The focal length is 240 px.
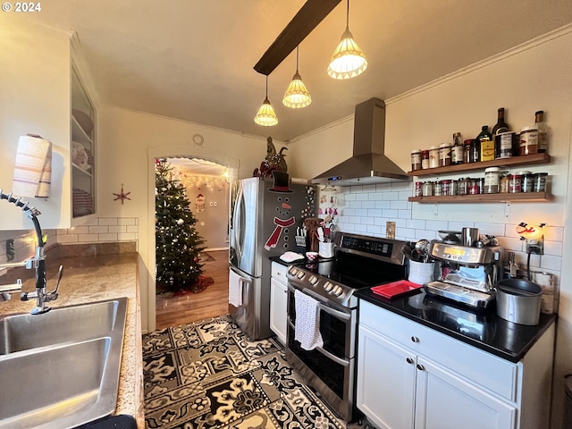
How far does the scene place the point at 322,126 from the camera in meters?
2.87

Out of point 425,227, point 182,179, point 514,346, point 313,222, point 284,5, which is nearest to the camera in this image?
point 514,346

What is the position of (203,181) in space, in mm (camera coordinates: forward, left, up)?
(6984, 2407, 950)

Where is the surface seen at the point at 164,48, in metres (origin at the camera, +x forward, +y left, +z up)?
(1.51, 0.76, 1.04)

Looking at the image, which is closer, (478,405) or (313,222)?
(478,405)

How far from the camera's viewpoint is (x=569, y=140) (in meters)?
1.26

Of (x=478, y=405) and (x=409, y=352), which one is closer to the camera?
(x=478, y=405)

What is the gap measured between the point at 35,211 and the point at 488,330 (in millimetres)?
2085

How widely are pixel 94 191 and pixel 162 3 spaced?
1.84m

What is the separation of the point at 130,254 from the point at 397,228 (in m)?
2.65

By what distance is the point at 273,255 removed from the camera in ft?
8.38

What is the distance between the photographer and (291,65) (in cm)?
165

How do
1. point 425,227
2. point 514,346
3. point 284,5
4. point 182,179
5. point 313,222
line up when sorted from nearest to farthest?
1. point 514,346
2. point 284,5
3. point 425,227
4. point 313,222
5. point 182,179

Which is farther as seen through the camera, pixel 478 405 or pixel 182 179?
pixel 182 179

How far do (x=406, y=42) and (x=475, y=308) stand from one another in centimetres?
154

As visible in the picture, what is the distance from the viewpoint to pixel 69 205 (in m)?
1.34

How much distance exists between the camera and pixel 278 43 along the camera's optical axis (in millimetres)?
1328

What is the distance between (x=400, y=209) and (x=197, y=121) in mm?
2384

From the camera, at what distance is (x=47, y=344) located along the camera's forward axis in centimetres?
117

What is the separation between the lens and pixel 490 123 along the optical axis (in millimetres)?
1544

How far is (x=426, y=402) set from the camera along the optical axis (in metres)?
1.21

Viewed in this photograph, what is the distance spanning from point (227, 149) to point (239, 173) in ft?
1.11

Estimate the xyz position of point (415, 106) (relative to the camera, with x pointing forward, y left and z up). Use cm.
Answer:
(196, -105, 88)
